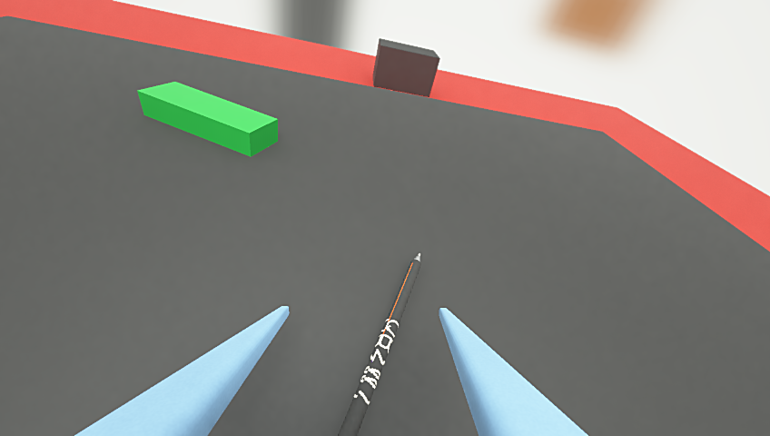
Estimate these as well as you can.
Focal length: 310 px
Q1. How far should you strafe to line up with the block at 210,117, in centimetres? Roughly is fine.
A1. Best guess: 15 centimetres to the left.

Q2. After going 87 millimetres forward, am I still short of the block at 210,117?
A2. Yes

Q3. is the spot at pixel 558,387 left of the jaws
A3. No

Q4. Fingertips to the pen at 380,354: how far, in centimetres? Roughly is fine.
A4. Around 3 centimetres, I'd say.

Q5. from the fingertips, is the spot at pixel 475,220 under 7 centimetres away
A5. No

